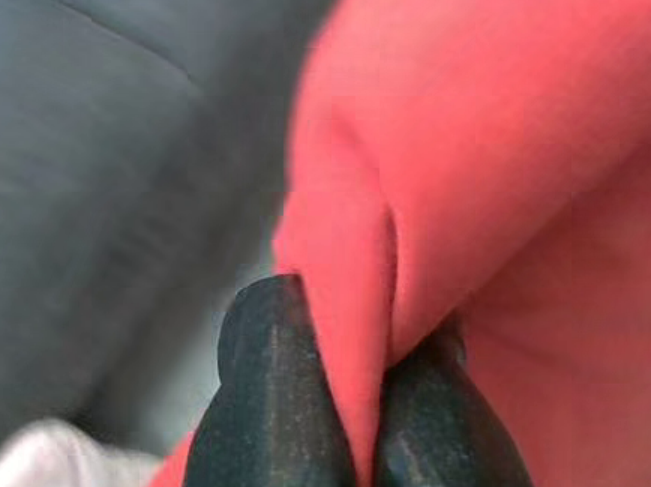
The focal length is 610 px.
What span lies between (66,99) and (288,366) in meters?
0.512

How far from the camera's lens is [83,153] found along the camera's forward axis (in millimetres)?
505

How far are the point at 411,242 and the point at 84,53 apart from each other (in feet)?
1.759

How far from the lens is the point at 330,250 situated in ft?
0.216

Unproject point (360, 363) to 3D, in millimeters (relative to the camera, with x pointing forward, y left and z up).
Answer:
(61, -3, -12)

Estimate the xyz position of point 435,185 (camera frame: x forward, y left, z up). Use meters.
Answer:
(0.061, -0.011, 0.006)

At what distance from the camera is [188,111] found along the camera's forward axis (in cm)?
56.9

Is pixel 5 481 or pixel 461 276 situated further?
pixel 5 481

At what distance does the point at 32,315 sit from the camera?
490 millimetres

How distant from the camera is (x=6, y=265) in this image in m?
0.470

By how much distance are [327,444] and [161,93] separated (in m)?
0.532

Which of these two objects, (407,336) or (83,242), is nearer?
(407,336)

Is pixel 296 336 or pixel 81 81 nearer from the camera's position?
pixel 296 336

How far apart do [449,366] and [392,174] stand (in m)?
0.021

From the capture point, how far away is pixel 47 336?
0.507m

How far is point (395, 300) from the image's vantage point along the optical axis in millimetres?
63

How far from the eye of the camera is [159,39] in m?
0.544

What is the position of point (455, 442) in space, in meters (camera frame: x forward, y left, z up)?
(0.057, -0.012, -0.019)

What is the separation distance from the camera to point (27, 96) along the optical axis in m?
0.501
